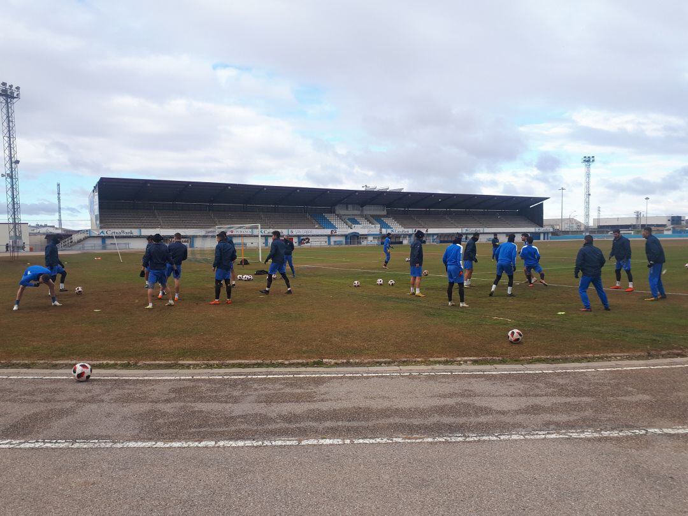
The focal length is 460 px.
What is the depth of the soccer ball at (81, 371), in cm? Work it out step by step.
Edges: (71, 372), (92, 372)
Actual size ~ 29.0 cm
Size in pixels = 92 - 71 = 21 px
Depth = focal length * actual size / size in pixels = 460 * 29.0 / 21 = 635.2 cm
